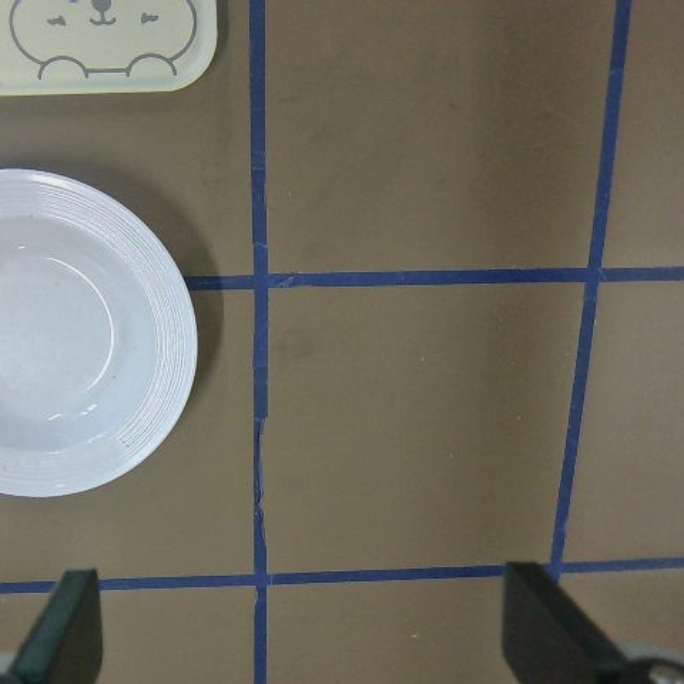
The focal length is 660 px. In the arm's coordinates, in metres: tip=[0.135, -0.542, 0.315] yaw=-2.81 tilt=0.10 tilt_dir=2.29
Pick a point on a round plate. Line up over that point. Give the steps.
Round plate: at (27, 334)
Where the gripper would land: (248, 334)
Offset right in the image ≈ -0.154 m
Offset up in the image ≈ 0.007 m
Image right, in the arm's axes = (cos(yaw), sin(yaw)) = (cos(-2.81), sin(-2.81)) = (-0.946, -0.326)
Image up, in the arm's axes = (-sin(yaw), cos(yaw)) = (0.326, -0.946)
Move = offset right * image right + offset up * image up = -0.154 * (-0.946, -0.326) + 0.007 * (0.326, -0.946) = (0.148, 0.044) m
Goal = tip + move = (0.135, -0.542) + (0.148, 0.044) = (0.283, -0.498) m
Distance to move = sqrt(0.148^2 + 0.044^2) = 0.154 m
Lined up before moving (within 0.02 m)? 0.154 >= 0.02, so no
